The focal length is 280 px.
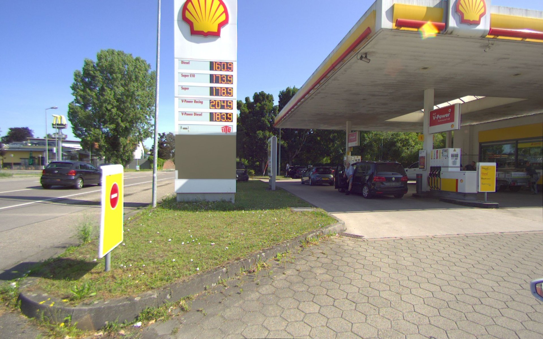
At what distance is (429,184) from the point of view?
12273 millimetres

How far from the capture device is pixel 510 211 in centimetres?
728

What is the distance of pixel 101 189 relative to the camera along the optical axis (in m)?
3.07

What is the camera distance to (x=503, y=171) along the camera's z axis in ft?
47.8

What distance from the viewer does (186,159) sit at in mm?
9225

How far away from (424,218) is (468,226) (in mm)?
1128

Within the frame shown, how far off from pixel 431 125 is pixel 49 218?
544 inches

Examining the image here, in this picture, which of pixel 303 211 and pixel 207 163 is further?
pixel 207 163

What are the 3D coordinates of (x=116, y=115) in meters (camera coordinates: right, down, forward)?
(-32.55, -11.13, 57.58)

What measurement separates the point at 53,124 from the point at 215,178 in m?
47.0

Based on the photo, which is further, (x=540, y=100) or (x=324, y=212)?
(x=540, y=100)

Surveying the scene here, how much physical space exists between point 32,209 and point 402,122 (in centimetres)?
2495

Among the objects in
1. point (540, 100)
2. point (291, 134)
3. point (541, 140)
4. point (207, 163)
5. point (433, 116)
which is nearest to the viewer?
point (207, 163)

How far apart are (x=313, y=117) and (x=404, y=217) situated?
51.8 ft

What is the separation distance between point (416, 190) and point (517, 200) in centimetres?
353

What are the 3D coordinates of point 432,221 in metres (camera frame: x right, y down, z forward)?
(3.80, 1.16, 6.67)

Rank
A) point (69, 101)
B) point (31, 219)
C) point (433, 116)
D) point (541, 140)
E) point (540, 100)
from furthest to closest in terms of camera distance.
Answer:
point (69, 101) > point (541, 140) > point (540, 100) > point (433, 116) > point (31, 219)

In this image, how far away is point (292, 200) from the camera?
8732mm

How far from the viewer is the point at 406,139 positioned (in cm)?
3284

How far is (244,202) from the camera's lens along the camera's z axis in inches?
349

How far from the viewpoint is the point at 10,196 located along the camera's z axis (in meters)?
9.64

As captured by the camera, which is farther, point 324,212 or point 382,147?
point 382,147

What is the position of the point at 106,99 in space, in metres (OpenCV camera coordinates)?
(-33.83, -14.14, 56.48)
